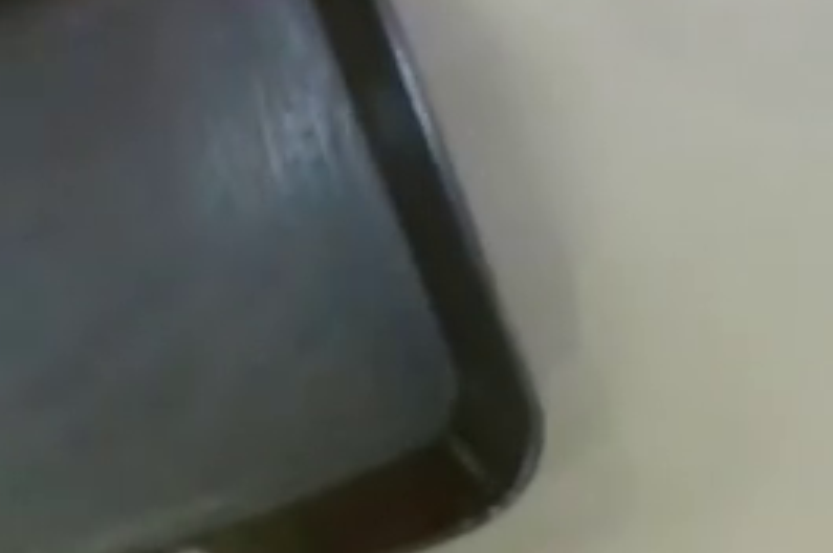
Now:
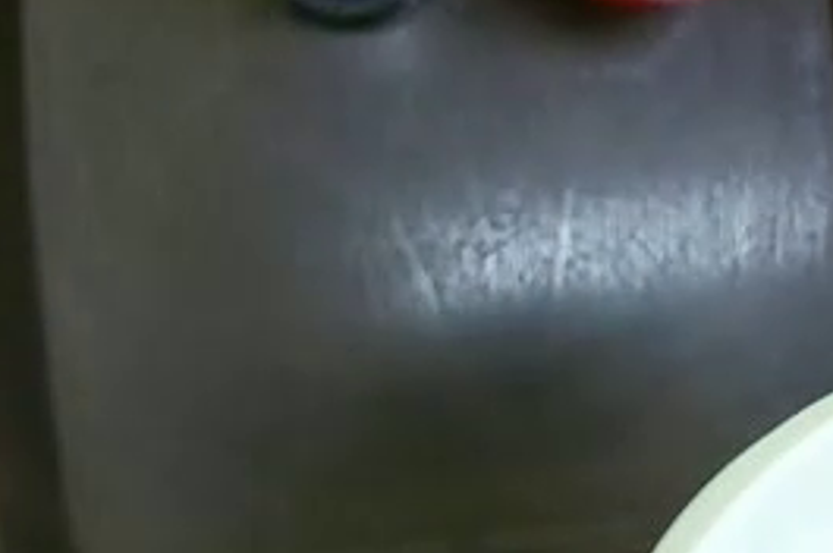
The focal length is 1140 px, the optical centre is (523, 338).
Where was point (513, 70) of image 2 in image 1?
out of view
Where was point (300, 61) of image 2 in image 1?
out of view
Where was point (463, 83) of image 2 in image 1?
out of view
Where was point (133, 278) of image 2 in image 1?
out of view
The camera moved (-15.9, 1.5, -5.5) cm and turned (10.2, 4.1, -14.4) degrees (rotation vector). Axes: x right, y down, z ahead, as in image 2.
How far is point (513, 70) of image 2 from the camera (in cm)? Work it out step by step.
Same point in image 1: out of view, so can't triangulate
Depth by eye ≈ 33.2 cm
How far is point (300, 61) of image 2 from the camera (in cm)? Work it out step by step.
Same point in image 1: out of view, so can't triangulate
Depth by eye ≈ 32.2 cm
